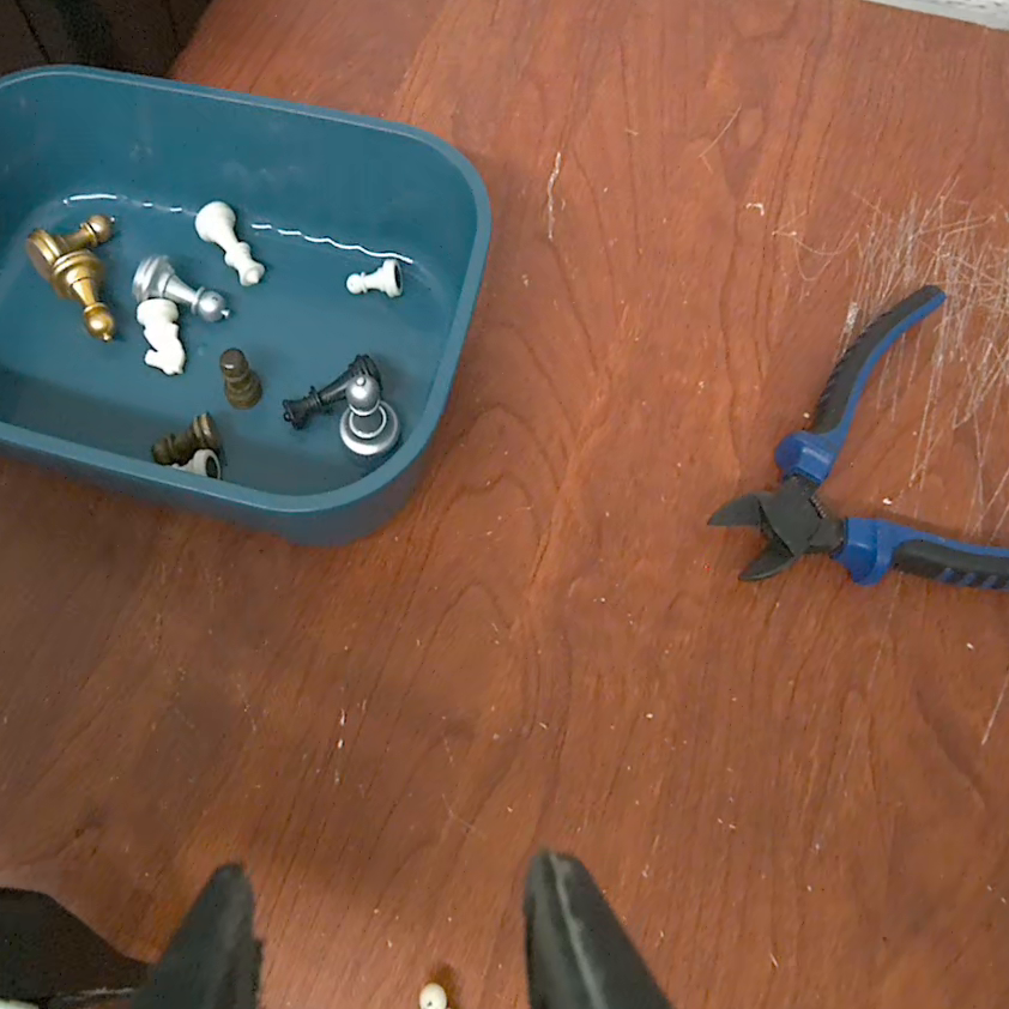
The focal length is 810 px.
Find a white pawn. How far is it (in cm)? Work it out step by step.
Location: (213, 225)
Edges: (203, 208), (263, 273)
Size in the image = √((263 - 203)² + (273 - 208)²) = 88 px
Actual size ≈ 4.1 cm
Depth = focal length · actual size / size in the image = 810 · 4.1 / 88 = 37.7 cm
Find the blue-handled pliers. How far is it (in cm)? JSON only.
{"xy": [868, 544], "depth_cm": 28.9}
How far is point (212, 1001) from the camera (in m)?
0.074
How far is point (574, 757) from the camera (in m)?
0.284
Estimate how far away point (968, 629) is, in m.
0.294
